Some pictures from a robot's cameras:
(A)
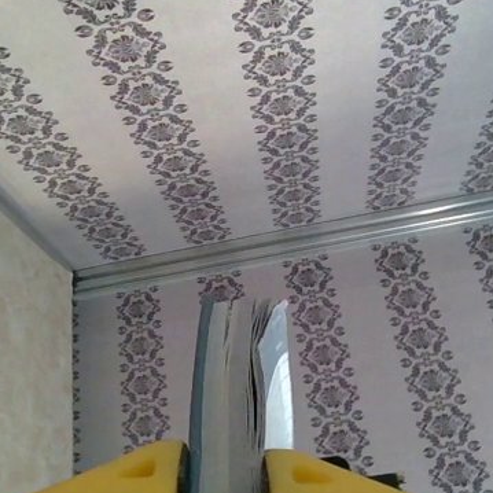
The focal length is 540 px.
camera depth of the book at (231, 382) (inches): 3.8
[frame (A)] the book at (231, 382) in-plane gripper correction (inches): right: 0.0 and up: 0.5
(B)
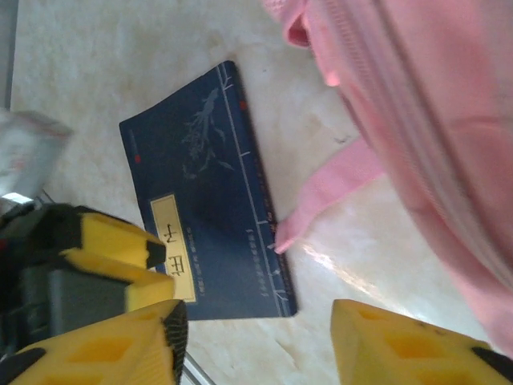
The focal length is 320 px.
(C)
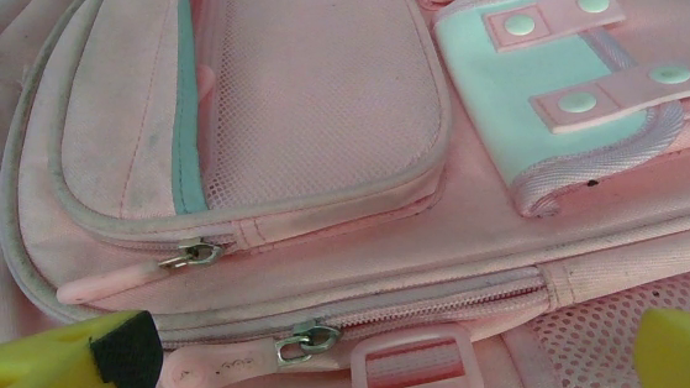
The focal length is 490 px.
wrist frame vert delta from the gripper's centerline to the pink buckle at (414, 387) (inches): down: 1.4
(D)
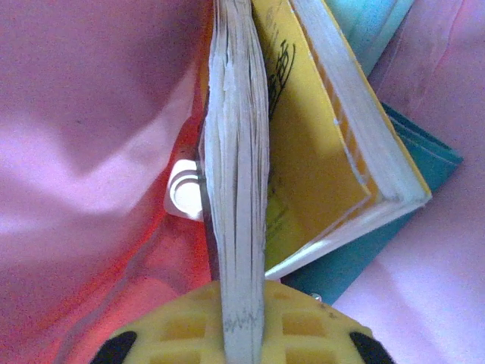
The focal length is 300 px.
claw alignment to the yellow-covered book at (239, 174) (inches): left: 0.1 and up: 1.8
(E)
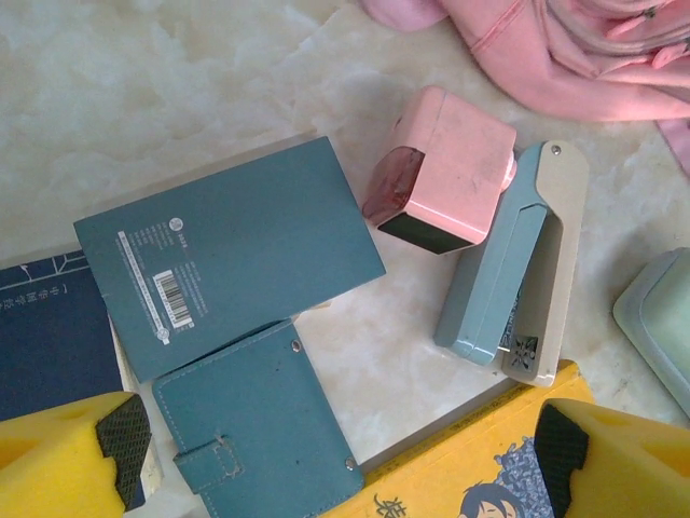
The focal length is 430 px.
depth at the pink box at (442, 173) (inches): 8.9
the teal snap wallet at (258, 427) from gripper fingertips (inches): 6.0
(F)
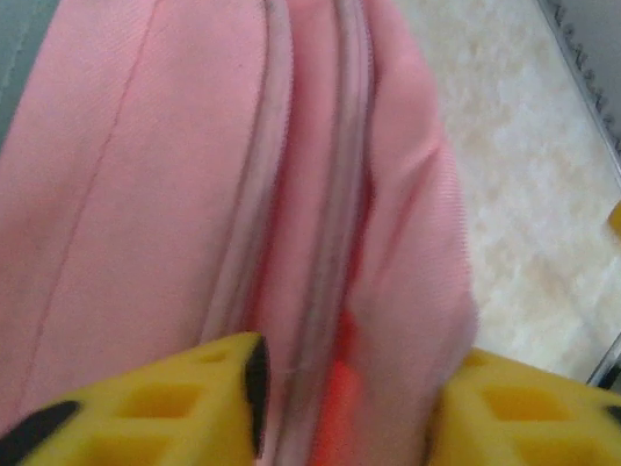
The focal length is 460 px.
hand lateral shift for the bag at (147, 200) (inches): left: 2.1
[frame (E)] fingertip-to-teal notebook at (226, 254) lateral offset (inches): left: 2.5
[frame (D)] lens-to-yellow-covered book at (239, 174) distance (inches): 2.6
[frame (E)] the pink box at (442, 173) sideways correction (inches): right: 2.1
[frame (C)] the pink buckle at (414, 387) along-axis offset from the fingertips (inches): 0.7
